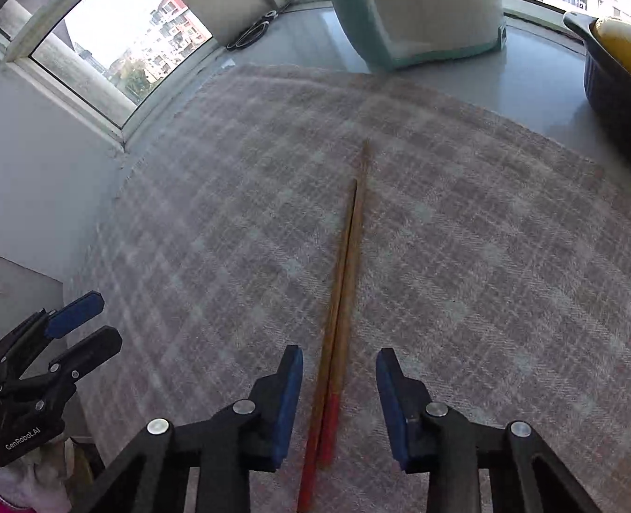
Question: Can you estimate how far the spot at (409, 269) is from the spot at (171, 178) in cm? Digits only.
Answer: 29.4

Question: Can you estimate how far the spot at (274, 257) is from the spot at (216, 440) in cm? Digits only.
Answer: 14.4

Question: Can you estimate how far the spot at (169, 107) is from the spot at (253, 120) in cm? Digits only.
Answer: 29.9

Question: Camera-to-spot at (216, 440) range in cm? Digits only.
Answer: 6.2

Question: the spot at (409, 269) further than 9 cm from cam
(Y/N)
Answer: Y

